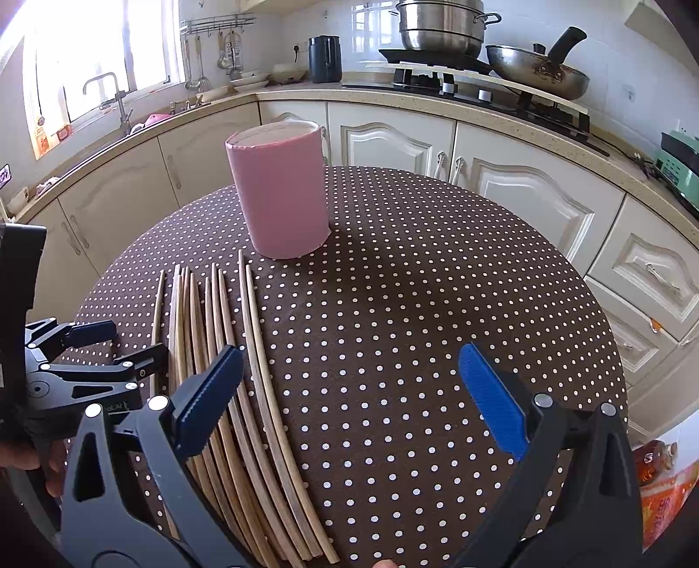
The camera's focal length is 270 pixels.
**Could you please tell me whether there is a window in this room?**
Yes, there is a window on the left side of the room.

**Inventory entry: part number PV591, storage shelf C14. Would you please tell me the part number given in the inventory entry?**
The part number is PV591.

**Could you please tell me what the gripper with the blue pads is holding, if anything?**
The gripper with the blue pads is open and doesn't appear to be holding anything.

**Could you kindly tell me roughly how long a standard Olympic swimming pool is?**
50 metres.

**Is the spot at column 415, row 306 more than 400 mm from where the picture was taken? Write 1 for yes and 0 for no.**
0

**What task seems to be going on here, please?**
It looks like chopsticks are being picked up from the table, perhaps to be placed in the pink container.

